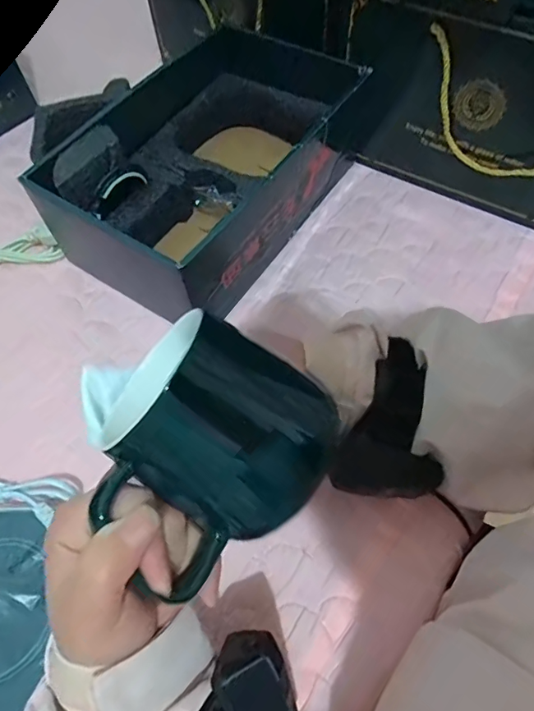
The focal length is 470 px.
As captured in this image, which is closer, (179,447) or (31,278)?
(179,447)

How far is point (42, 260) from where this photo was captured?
45.1cm

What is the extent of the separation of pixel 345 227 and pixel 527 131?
16.9cm

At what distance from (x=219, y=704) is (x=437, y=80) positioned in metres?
0.459

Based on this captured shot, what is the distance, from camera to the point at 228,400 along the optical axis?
0.209 metres

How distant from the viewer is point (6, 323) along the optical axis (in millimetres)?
421

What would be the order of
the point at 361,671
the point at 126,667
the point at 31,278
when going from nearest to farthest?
the point at 126,667 < the point at 361,671 < the point at 31,278

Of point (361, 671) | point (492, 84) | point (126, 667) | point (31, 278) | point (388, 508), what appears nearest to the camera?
point (126, 667)

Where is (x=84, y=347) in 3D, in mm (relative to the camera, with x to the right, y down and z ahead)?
(-160, -7, 409)

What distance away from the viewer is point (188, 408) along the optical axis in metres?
0.203

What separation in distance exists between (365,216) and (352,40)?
15.1 cm

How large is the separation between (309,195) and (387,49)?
0.133m

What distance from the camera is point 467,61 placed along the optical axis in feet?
1.221

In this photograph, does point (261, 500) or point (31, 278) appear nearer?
point (261, 500)

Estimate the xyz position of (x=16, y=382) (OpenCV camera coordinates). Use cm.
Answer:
(-21.3, 2.3, 39.8)

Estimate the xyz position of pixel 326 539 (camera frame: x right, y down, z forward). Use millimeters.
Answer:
(42, 129, 326)

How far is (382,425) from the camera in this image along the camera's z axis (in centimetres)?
29.2

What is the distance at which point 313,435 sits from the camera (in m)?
0.226

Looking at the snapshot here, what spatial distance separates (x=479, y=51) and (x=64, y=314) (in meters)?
0.407

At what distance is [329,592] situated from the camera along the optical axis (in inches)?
12.29

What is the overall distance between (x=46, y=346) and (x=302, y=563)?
0.920 ft

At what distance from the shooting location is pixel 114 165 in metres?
0.409

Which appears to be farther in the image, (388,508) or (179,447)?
(388,508)
